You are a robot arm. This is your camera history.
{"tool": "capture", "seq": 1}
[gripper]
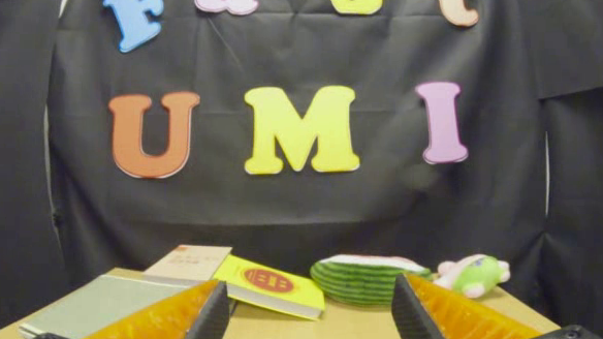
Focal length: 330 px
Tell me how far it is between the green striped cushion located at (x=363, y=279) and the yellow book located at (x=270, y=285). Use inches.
9 in

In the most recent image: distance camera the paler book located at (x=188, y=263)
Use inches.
32 in

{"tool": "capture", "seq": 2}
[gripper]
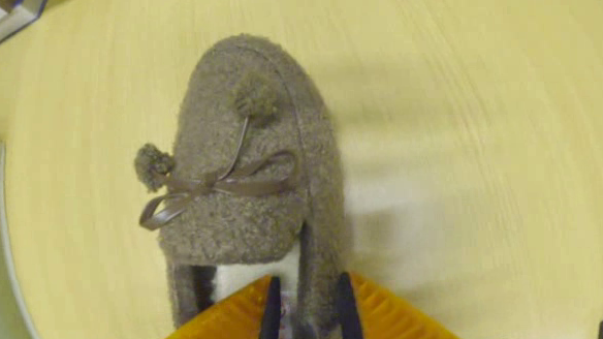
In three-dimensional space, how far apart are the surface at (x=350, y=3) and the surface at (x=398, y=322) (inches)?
9 in

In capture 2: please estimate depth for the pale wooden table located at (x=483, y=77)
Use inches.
8 in

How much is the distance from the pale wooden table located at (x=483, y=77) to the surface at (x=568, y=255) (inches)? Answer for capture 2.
6 in

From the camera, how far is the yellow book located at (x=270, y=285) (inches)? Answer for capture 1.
30 in

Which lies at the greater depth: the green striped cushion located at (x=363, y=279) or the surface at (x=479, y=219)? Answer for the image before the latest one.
the surface at (x=479, y=219)

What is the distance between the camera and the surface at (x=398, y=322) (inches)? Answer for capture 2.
4 in

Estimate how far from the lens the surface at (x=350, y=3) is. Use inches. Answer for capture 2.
9 in

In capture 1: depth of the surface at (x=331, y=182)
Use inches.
41 in

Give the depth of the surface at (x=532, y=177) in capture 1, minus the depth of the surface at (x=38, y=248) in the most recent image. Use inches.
31 in

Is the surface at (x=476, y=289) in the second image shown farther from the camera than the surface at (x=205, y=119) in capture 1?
nope

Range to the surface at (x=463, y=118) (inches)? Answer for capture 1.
40 in

